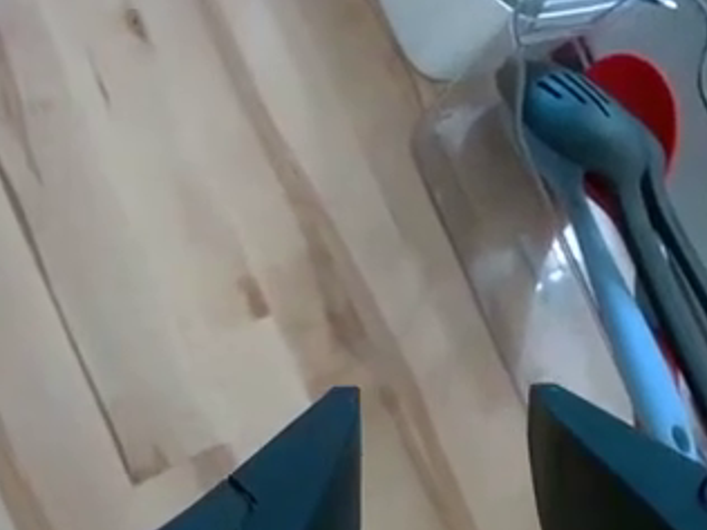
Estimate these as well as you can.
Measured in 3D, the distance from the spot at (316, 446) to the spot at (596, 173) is 12.3 inches.
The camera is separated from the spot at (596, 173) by 14.2 inches.
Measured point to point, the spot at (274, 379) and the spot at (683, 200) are 76.4 inches apart.
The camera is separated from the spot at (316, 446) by 3.3 inches.
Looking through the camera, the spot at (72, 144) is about 12.8 inches away.
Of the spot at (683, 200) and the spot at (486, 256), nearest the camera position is the spot at (486, 256).
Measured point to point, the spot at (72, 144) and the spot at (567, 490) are 11.5 inches apart.
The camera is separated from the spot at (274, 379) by 13.2 inches.
